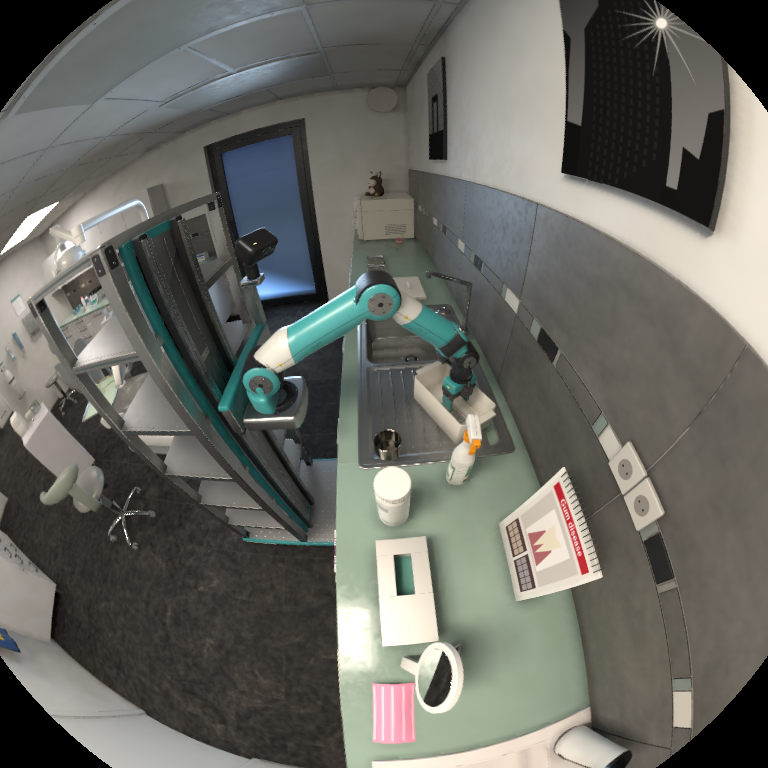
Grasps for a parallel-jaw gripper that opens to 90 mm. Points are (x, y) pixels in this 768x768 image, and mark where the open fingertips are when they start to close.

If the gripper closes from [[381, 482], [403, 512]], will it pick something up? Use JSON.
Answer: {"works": false, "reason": "finger_hits_object"}

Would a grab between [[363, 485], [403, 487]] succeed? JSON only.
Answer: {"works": false, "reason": "finger_hits_object"}

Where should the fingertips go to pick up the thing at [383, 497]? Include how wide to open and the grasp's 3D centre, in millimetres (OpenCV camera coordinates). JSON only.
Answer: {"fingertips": [[372, 493], [413, 491]], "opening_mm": 90, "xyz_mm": [19, 240, 595]}

